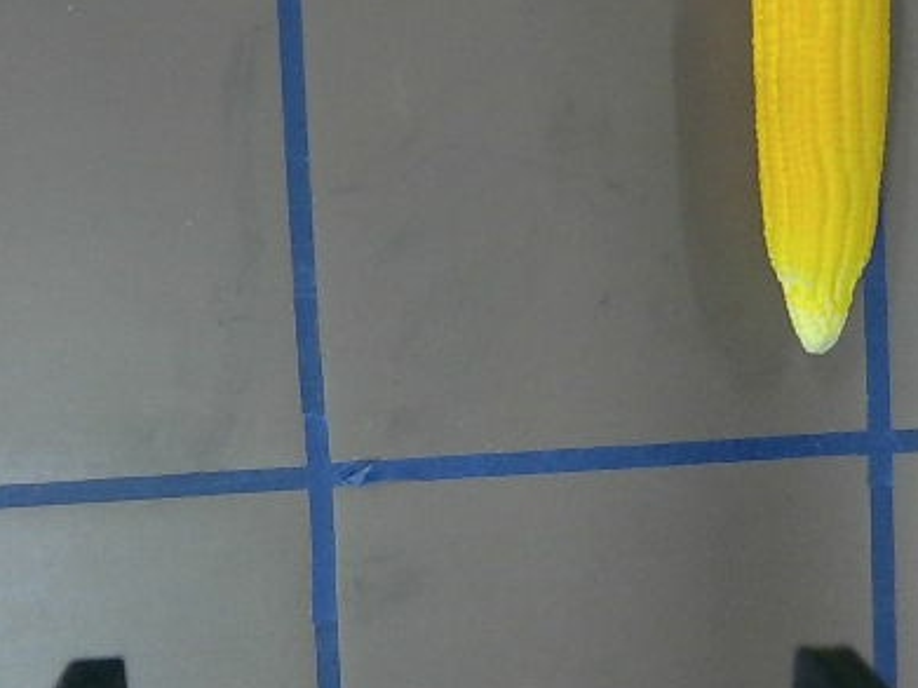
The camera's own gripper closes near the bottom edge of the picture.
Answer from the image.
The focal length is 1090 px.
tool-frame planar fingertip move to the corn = Right 15.3 cm and up 10.2 cm
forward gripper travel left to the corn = 26.0 cm
